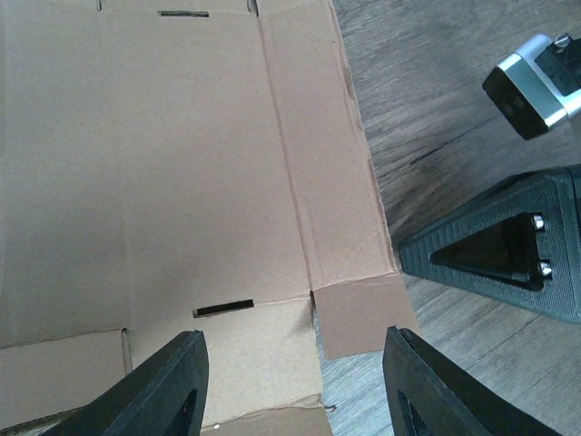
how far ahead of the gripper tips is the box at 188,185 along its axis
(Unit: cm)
It's 10.1 cm.
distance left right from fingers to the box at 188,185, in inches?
2.2 in to the left.
